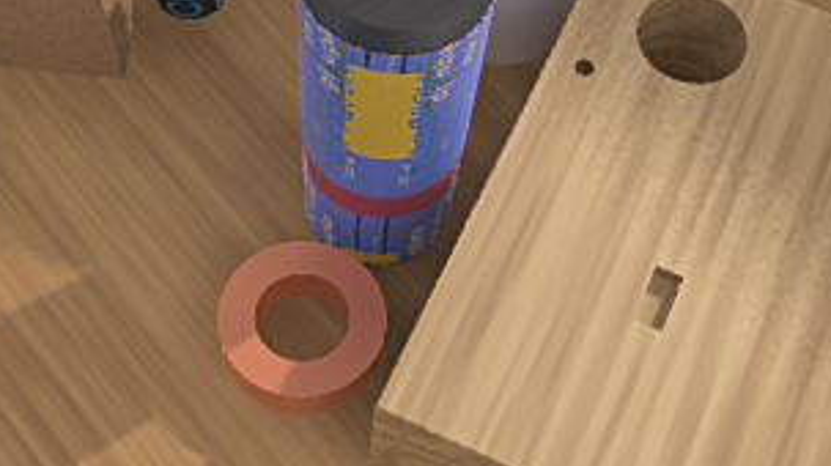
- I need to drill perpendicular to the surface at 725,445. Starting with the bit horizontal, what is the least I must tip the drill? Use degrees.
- 90°
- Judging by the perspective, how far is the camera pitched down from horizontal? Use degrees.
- 63°
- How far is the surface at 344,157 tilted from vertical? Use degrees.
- 0°
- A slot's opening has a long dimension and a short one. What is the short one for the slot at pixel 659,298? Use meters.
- 0.01 m
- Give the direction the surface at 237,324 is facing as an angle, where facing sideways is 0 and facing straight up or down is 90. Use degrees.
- 90°
